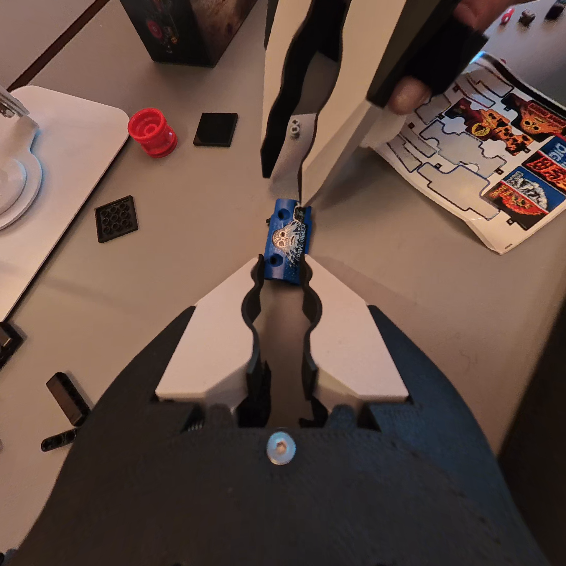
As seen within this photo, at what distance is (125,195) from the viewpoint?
0.197 m

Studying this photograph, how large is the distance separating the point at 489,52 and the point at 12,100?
0.392 meters

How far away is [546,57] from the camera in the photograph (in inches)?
6.95

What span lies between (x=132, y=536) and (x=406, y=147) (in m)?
0.221

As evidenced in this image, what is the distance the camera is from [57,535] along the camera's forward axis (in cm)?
4.1

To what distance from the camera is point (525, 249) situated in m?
0.145

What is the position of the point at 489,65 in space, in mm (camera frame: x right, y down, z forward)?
(149, -157, 171)

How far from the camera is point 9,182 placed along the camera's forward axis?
201mm

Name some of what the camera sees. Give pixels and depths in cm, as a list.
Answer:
- white board [70, 147]: 21.5 cm

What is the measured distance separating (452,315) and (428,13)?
136 mm

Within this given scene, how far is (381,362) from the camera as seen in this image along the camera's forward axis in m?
0.072

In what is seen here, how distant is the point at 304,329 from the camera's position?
150 mm

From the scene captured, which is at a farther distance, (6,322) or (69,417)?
(6,322)

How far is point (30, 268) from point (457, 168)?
32.2 cm

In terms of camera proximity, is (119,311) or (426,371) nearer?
(426,371)

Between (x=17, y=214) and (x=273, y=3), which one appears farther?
(x=17, y=214)

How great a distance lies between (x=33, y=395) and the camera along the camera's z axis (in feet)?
0.531

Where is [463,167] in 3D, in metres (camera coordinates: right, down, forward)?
(0.121, -0.077, 0.159)
